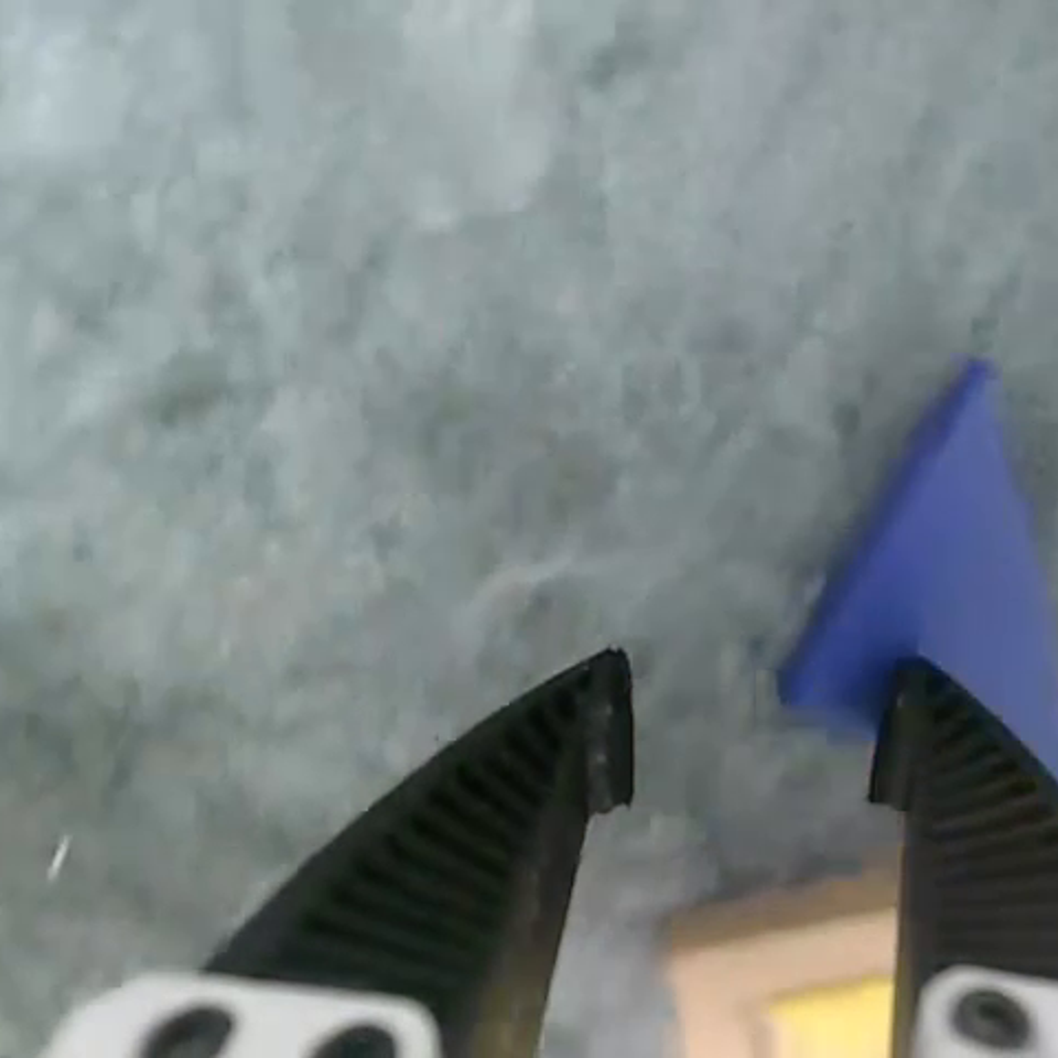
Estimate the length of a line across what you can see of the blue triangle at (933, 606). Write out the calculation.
Actual span ~ 3.5 cm
Edge pixels: (804, 633), (1046, 584)
Apparent span = sqrt((1046 - 804)**2 + (633 - 584)**2) = 247 px
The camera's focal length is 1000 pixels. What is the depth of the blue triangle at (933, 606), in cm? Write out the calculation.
Distance from the camera = focal length * actual span / apparent span = 1000 * 3.5 / 247 = 14.2 cm
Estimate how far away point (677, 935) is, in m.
0.15
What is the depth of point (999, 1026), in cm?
7.4
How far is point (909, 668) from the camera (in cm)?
12.9
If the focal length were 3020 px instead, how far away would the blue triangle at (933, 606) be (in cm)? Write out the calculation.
Distance from the camera = focal length * actual span / apparent span = 3020 * 3.5 / 247 = 42.8 cm
